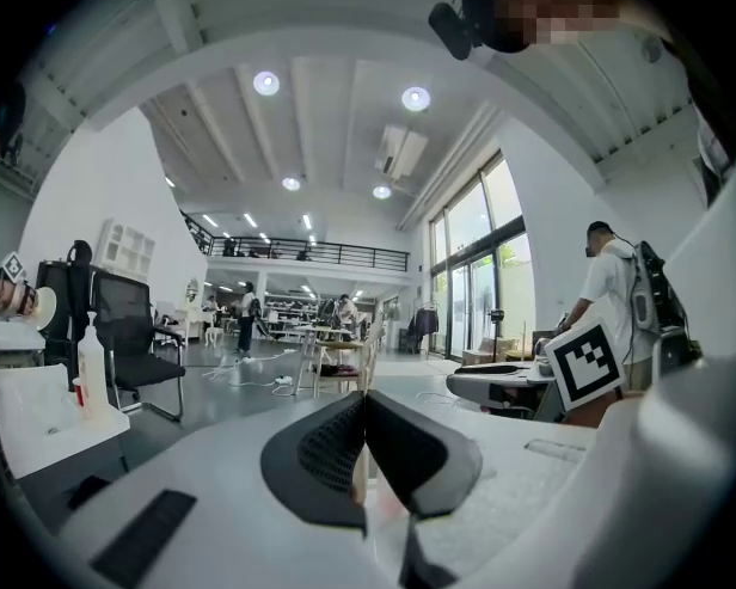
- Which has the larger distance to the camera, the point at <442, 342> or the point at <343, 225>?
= point at <343, 225>
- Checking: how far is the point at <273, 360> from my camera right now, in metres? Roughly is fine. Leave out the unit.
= 3.1
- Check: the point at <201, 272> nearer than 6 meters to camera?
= yes
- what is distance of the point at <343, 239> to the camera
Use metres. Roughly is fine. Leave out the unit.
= 6.5
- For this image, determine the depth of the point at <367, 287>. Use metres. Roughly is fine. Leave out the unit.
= 6.9
